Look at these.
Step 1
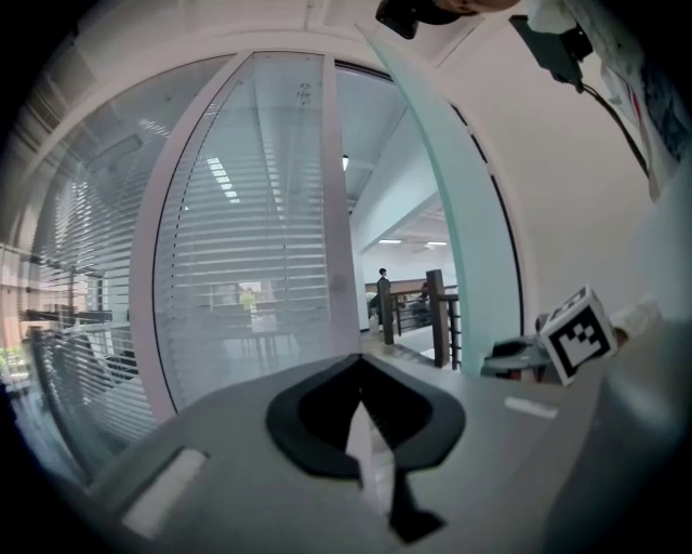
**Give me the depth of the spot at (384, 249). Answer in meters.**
Approx. 3.92 meters.

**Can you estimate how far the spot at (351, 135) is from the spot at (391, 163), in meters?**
Approx. 0.75 meters.

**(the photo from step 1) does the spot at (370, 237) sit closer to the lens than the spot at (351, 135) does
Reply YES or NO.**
NO.

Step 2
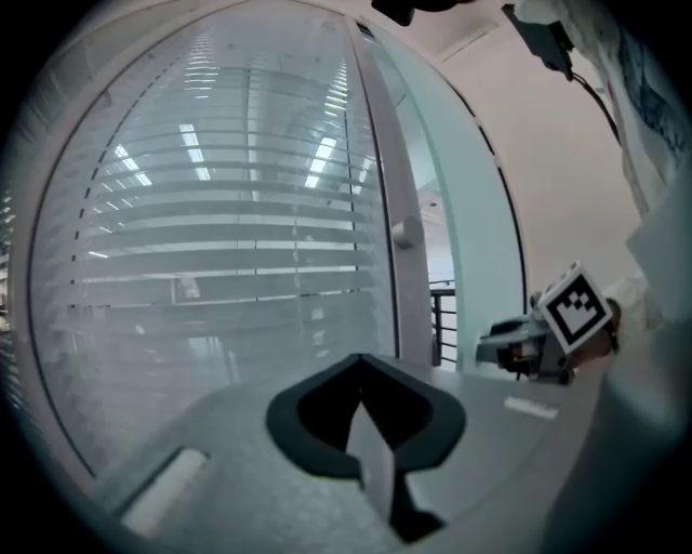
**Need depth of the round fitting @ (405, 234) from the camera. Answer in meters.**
Approx. 0.15 meters.

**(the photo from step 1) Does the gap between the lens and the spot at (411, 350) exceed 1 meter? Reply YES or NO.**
YES.

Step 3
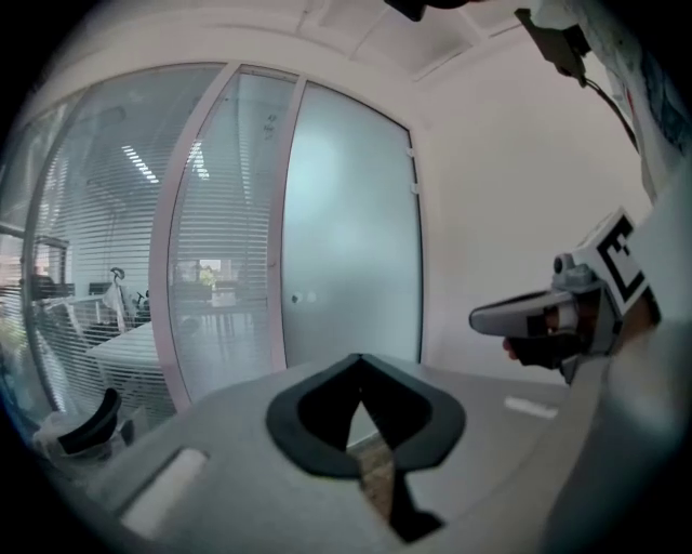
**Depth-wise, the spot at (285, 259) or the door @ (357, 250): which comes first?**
The spot at (285, 259).

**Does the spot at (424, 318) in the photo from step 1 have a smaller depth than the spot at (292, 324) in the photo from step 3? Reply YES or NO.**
NO.

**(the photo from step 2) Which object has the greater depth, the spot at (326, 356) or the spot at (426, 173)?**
The spot at (426, 173).

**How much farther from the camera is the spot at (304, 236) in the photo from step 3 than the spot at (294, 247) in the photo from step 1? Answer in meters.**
0.33 meters.

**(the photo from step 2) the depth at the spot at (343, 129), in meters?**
Approx. 0.16 meters.

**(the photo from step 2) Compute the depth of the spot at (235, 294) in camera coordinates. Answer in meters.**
Approx. 0.10 meters.

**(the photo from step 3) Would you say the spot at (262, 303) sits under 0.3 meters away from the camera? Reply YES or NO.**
NO.

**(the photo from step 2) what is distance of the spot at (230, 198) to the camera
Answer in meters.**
Approx. 0.11 meters.

